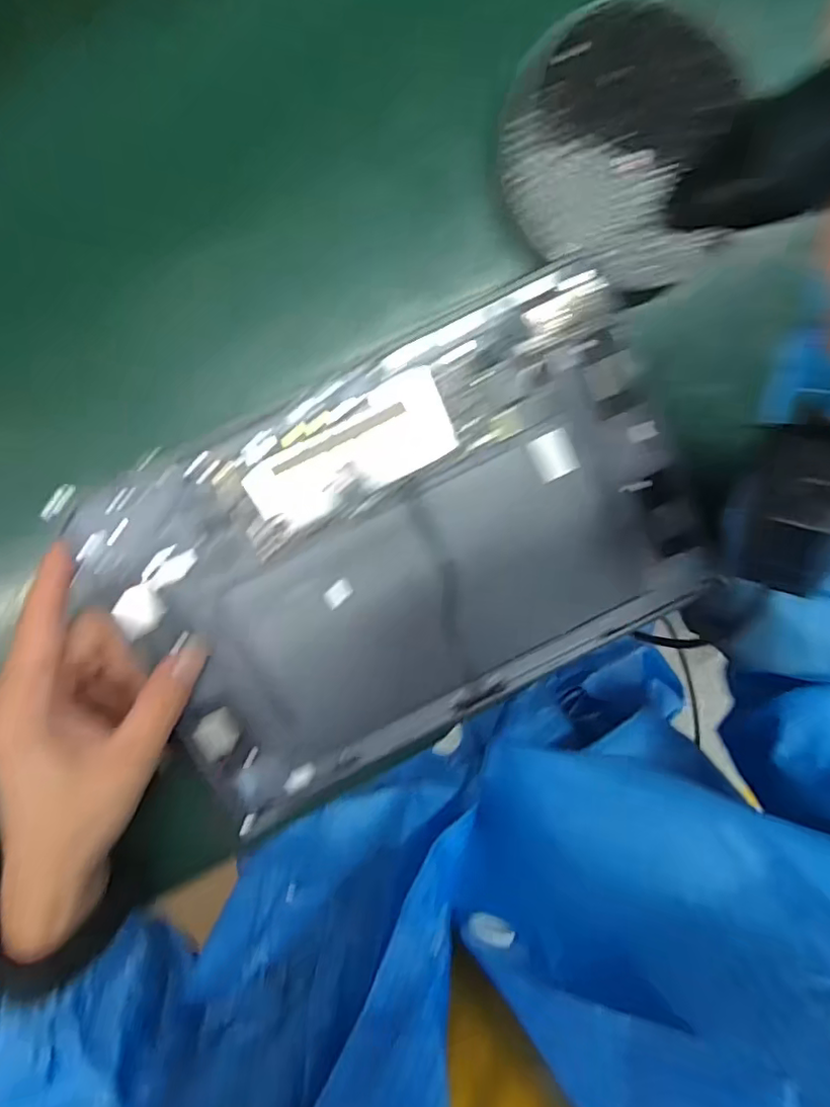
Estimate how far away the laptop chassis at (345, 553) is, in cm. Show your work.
Opposite edges: (83, 600), (627, 301)
True size ≈ 28.2 cm
Size in pixels = √((627 − 83)² + (600 − 301)²) = 621 px
Focal length ≈ 600 px
Depth = focal length × true size / size in pixels = 600 × 28.2 / 621 = 27.2 cm
